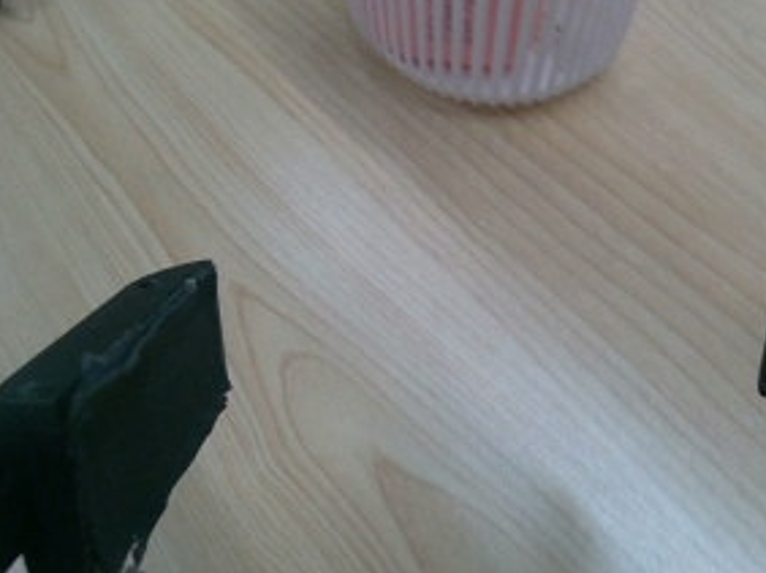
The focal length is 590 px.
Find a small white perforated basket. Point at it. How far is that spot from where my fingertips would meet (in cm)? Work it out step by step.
Where the fingertips would meet: pixel (485, 283), depth ≈ 11.2 cm
Small white perforated basket: pixel (498, 47), depth ≈ 19.9 cm
Ahead = object depth - fingertip depth = 19.9 - 11.2 = 8.7 cm
Right of the fingertips ≈ 1.1 cm
Down from the fingertips ≈ -7.5 cm
Total distance = sqrt(ahead^2 + right^2 + down^2) = sqrt(8.7^2 + 1.1^2 + (-7.5)^2) = 11.5 cm
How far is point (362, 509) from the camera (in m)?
0.157
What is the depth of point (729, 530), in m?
0.155
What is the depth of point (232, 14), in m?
0.265
